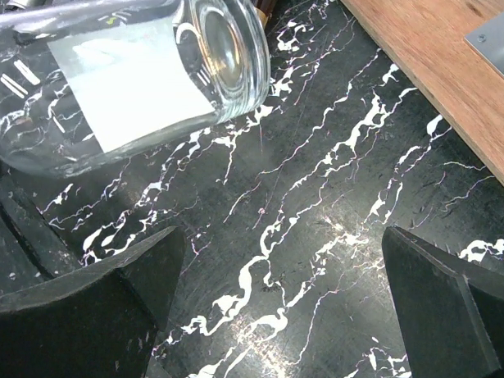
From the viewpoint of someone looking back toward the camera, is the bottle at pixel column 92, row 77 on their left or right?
Right
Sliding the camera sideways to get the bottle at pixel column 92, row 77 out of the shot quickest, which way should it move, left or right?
Right
